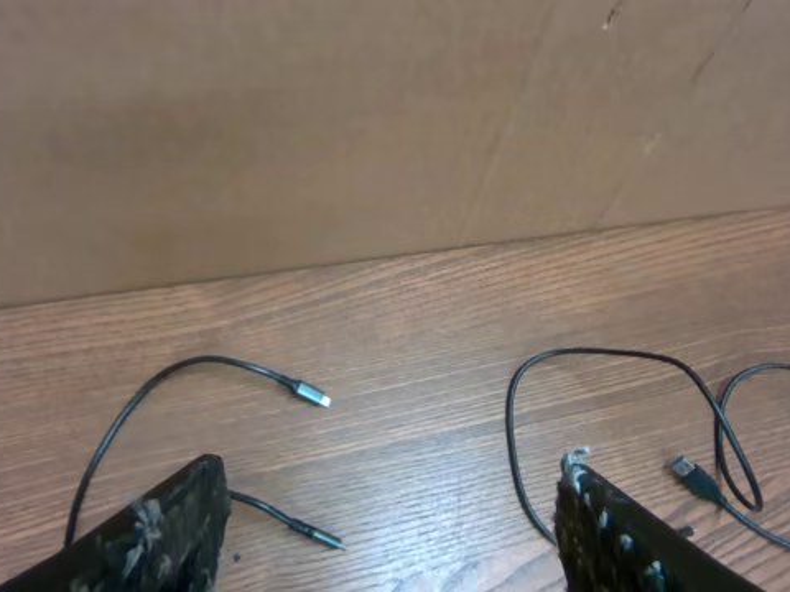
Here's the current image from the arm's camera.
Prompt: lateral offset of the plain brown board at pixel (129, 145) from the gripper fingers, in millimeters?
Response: left: 162

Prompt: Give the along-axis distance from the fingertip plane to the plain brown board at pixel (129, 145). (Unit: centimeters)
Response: 25.4

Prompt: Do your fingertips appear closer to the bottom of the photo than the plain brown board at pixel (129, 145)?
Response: yes

